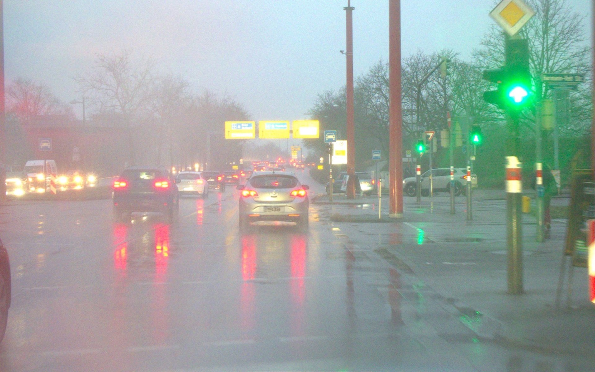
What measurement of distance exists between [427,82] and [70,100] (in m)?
34.2

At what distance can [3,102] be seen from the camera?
1760 inches

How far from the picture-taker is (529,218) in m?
9.49

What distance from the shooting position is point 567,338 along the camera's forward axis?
9.45 m

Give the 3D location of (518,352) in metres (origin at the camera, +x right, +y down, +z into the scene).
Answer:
(2.00, 1.51, 9.50)

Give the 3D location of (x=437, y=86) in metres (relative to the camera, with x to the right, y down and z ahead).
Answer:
(1.75, -1.17, 13.09)

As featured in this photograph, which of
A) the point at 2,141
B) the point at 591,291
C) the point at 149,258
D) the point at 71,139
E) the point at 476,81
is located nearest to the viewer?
the point at 591,291

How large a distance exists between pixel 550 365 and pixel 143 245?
23.5 metres

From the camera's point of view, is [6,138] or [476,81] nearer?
[476,81]

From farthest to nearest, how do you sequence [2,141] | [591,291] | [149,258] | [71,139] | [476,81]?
[71,139] → [2,141] → [149,258] → [476,81] → [591,291]

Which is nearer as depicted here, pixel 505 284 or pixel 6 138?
pixel 505 284

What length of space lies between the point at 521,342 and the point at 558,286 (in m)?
0.60

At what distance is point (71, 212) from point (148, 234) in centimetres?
1430

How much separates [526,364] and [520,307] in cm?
51

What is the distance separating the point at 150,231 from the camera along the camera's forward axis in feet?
105

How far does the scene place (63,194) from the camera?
5137cm

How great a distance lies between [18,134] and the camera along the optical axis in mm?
44890

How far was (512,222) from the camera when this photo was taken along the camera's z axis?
9.59m

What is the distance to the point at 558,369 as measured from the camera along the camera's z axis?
9.41 m

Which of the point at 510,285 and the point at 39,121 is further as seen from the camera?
the point at 39,121

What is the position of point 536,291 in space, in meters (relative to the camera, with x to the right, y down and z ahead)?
(2.14, 0.97, 9.43)

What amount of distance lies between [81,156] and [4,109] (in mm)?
3715

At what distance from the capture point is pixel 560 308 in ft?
31.0
